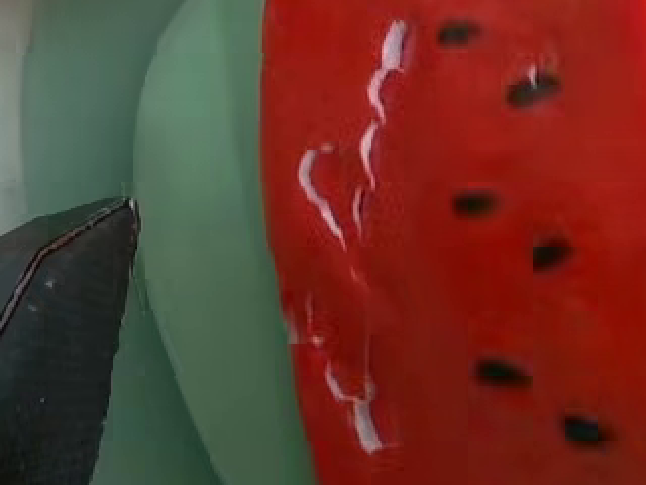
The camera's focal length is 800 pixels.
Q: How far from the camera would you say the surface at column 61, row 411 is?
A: 7.8 cm
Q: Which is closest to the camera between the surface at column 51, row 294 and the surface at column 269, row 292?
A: the surface at column 51, row 294
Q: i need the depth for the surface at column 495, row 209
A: 7.1 cm
